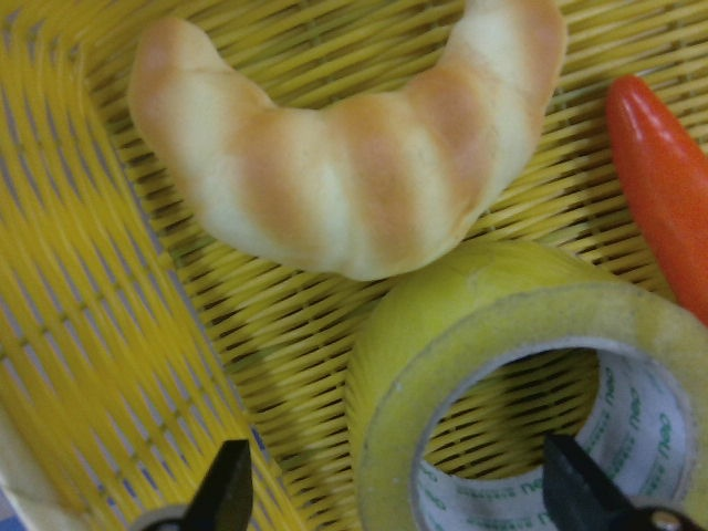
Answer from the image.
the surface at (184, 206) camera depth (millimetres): 168
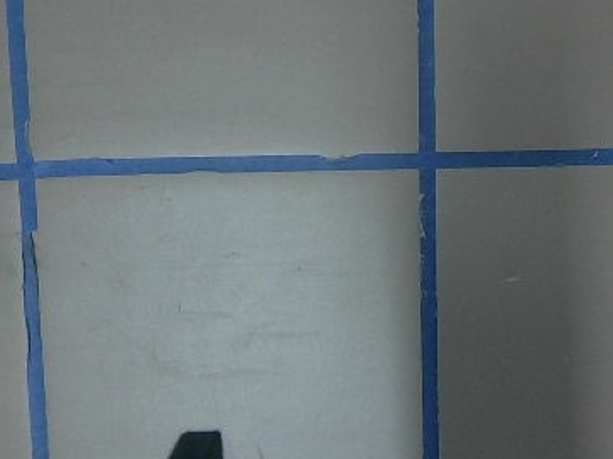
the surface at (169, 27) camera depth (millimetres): 466
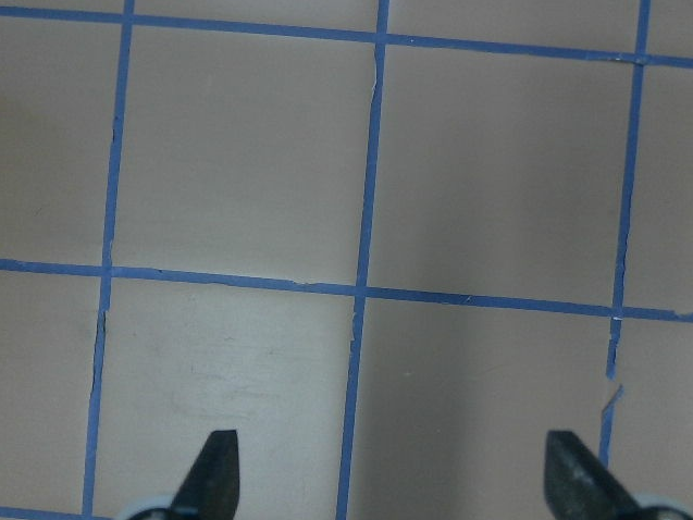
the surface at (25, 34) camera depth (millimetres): 476
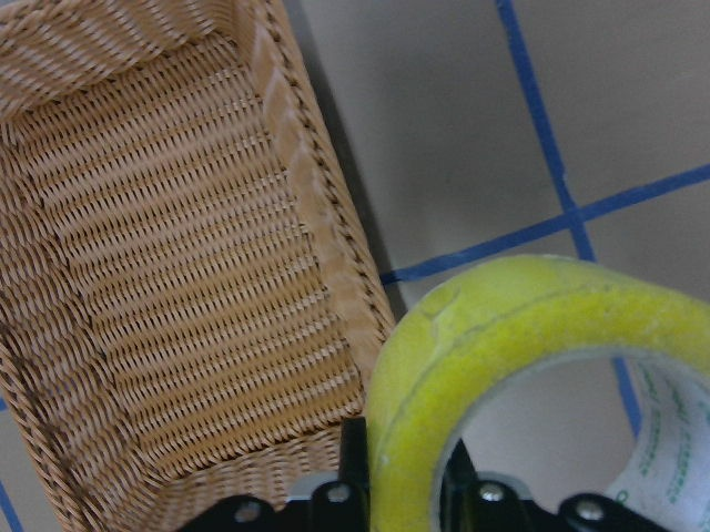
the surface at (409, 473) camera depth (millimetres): 120
